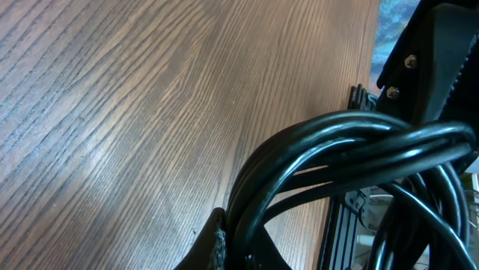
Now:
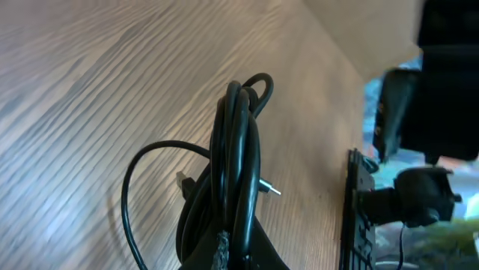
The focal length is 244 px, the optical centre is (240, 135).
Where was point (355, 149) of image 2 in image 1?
[360, 86]
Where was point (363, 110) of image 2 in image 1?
[375, 35]
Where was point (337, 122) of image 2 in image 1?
[341, 51]
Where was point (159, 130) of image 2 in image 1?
[74, 69]
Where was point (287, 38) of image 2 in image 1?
out of view
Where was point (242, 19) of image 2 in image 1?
out of view
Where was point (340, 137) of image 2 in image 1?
[342, 70]
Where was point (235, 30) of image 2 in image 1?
out of view
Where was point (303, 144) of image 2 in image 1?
[294, 81]
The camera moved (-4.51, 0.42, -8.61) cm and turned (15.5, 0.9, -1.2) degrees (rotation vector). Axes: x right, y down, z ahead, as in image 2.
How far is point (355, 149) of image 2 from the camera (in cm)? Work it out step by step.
In image 1: (360, 86)
Lens distortion: small
With the camera's turn undone = (360, 86) rotated by (-15.5, -0.9, 1.2) degrees = (354, 155)
Shift in y = 155 − 149 = 6 px, too small to triangulate
Estimated depth ≈ 59.5 cm
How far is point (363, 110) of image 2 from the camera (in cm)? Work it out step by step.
In image 1: (375, 35)
Lens distortion: small
With the camera's turn undone = (375, 35) rotated by (-15.5, -0.9, 1.2) degrees = (363, 109)
Shift in y = 109 − 110 = -1 px, too small to triangulate
Estimated depth ≈ 75.5 cm
